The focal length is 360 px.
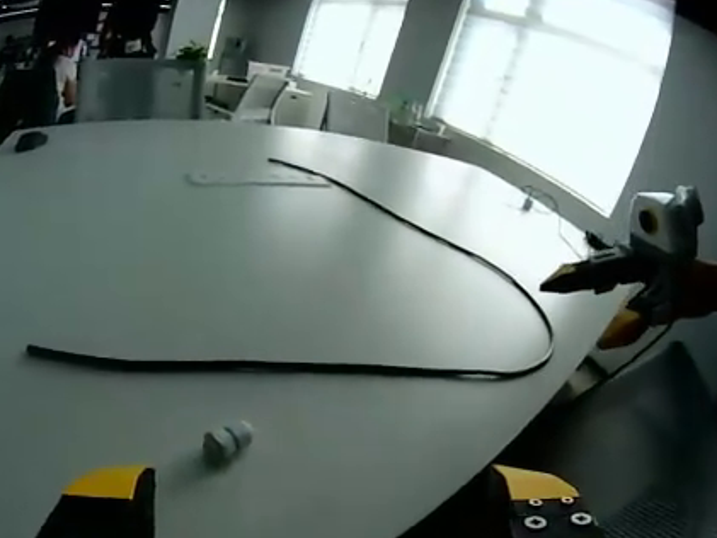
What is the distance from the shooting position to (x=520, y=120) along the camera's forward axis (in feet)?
7.940

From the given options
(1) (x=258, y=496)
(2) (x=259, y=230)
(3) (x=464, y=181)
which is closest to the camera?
(1) (x=258, y=496)

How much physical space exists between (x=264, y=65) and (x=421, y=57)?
5.339ft

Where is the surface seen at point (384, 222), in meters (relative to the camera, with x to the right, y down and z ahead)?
(0.048, -0.088, 0.669)

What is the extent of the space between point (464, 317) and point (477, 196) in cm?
89.4

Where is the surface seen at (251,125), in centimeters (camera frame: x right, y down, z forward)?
(-35.8, -51.1, 115.0)

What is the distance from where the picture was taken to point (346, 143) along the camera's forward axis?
4.193 ft

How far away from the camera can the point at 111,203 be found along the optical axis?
1.423ft

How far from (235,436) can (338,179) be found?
0.691 m

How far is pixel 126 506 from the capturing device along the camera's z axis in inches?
2.43

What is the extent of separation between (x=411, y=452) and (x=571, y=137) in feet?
8.597

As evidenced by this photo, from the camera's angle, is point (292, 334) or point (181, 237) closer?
point (292, 334)

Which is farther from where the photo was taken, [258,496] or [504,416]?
[504,416]

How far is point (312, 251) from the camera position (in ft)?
1.591

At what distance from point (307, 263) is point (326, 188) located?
331 mm

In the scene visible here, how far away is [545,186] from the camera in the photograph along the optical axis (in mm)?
2283

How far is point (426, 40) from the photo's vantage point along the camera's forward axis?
2918 mm

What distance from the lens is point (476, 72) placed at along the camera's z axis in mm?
2646

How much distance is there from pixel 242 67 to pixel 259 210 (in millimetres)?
6265

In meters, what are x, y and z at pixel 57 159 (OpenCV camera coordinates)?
(-0.606, -0.255, 0.527)

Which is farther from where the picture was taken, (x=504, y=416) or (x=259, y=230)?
(x=259, y=230)

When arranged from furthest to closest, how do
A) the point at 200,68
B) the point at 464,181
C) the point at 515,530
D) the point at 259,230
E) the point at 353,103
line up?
the point at 353,103, the point at 464,181, the point at 200,68, the point at 259,230, the point at 515,530

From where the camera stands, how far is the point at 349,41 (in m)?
3.822
